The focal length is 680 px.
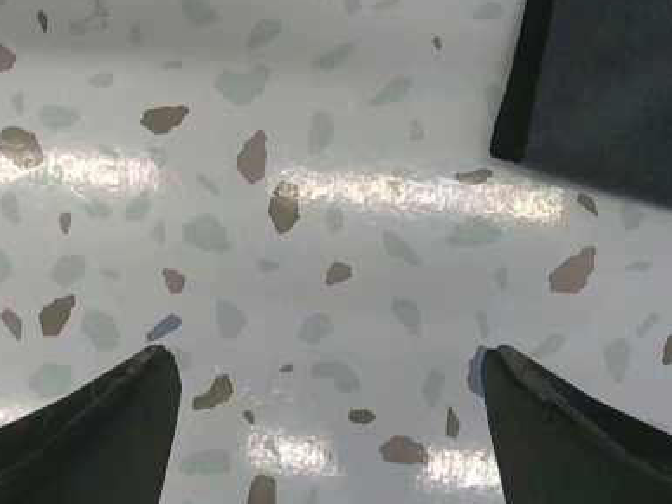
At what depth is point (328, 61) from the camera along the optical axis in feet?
0.893

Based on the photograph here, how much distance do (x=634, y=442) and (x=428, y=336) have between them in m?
0.181

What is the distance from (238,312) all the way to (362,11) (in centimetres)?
12.9

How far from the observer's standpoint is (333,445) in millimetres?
273

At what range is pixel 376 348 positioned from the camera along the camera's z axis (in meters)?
0.272

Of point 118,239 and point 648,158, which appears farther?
point 118,239

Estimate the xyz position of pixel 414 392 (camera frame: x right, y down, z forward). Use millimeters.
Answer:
(31, 56, 271)

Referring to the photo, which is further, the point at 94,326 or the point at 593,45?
the point at 94,326

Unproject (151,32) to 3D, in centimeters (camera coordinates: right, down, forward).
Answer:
(-7.4, -8.9, 27.7)

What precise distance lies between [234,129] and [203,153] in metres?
0.016

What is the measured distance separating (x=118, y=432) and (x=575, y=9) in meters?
0.227

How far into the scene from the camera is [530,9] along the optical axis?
260 millimetres

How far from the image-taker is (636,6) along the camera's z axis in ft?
0.837

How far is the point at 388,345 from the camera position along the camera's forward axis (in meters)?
0.271

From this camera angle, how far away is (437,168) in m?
0.269

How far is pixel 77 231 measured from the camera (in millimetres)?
280

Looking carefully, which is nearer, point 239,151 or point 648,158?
point 648,158

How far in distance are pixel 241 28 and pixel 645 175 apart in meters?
0.165

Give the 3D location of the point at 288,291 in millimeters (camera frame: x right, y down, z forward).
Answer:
(-19, 16, 274)

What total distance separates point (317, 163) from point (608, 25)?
4.75 inches

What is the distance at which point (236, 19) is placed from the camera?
275mm
